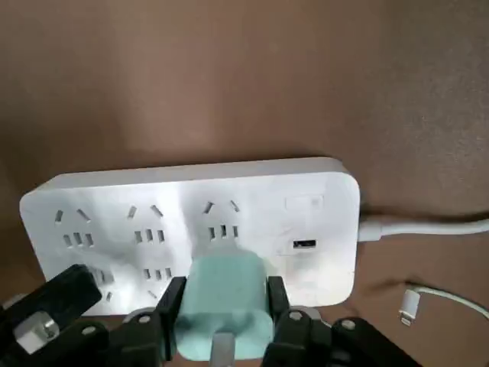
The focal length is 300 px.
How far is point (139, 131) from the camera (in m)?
0.168
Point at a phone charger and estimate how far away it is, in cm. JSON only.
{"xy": [223, 304], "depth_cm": 12.5}
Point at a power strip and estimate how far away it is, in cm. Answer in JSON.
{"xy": [191, 221], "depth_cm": 15.8}
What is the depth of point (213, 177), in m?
0.152
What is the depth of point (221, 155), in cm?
17.4
